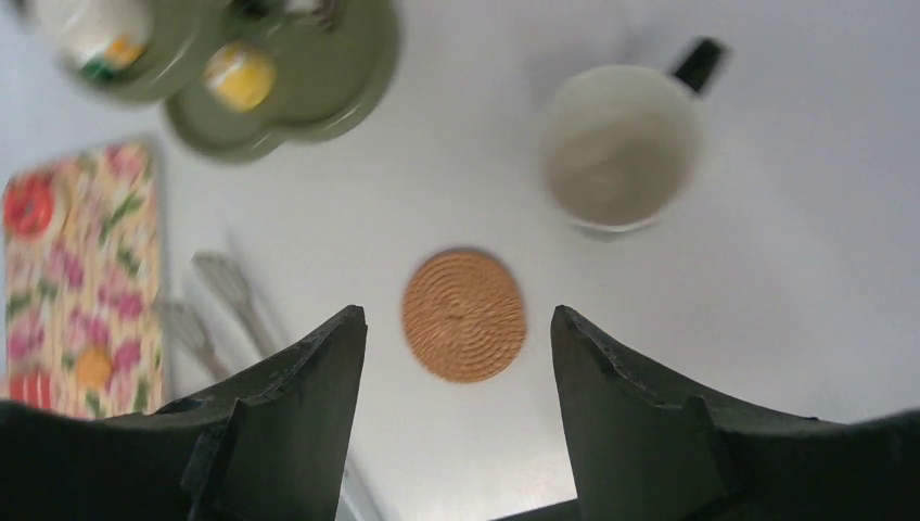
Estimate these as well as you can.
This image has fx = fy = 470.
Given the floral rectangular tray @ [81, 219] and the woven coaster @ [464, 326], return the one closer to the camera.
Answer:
woven coaster
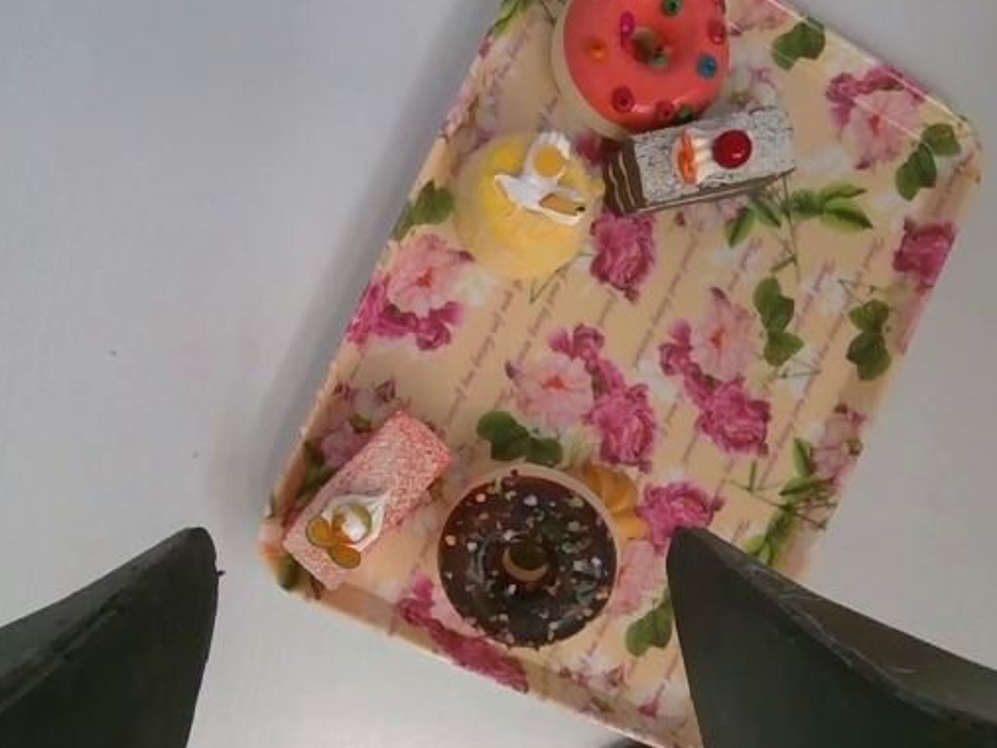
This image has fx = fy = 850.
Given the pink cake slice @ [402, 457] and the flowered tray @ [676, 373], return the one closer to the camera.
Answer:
pink cake slice
